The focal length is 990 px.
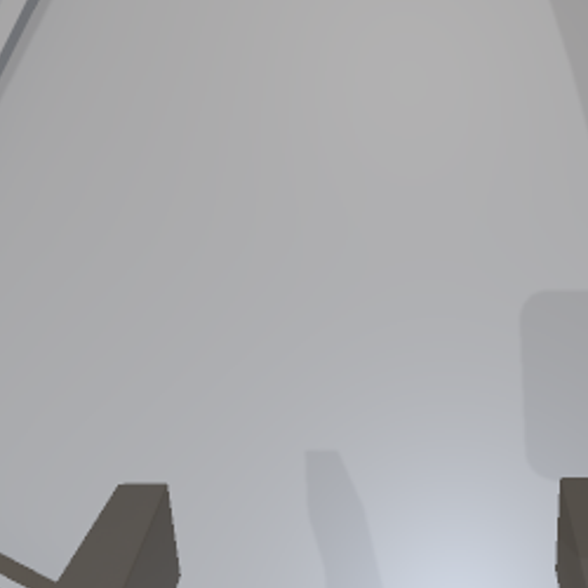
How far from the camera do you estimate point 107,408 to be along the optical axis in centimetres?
25.9

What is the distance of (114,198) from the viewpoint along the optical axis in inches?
9.52

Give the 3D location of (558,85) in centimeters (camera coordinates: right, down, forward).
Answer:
(6.0, -4.7, 22.1)

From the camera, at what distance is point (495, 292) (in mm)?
237

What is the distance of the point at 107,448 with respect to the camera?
26.2 cm

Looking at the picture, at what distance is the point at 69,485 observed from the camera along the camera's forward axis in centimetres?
26.7

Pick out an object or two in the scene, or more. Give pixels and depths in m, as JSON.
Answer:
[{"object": "tray", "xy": [403, 203], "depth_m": 0.234}]

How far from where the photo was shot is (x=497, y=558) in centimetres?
26.0

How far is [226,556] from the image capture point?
268 millimetres

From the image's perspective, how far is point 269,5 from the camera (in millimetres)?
224

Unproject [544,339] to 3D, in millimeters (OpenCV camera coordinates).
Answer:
(62, 11, 240)
